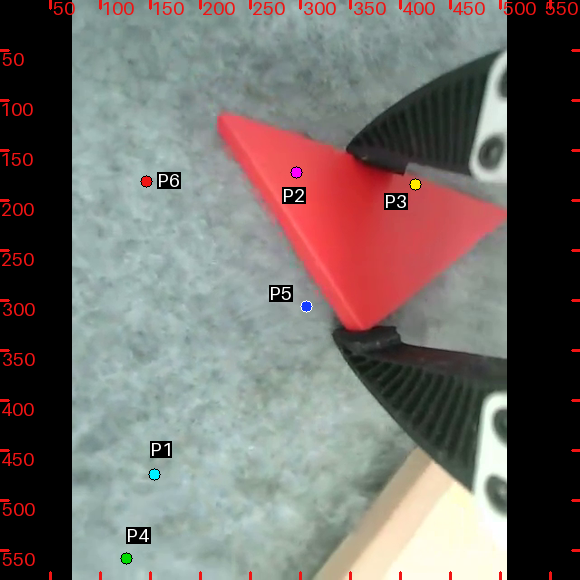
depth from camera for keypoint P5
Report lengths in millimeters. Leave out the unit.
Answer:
129
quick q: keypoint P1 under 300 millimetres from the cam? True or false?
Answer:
true
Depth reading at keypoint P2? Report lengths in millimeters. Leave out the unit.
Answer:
115
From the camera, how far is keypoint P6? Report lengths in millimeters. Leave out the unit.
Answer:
115
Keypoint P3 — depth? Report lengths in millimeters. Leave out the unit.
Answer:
126
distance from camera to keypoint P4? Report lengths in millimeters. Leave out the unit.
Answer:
109
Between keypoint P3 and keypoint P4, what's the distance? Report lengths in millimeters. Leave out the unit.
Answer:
132
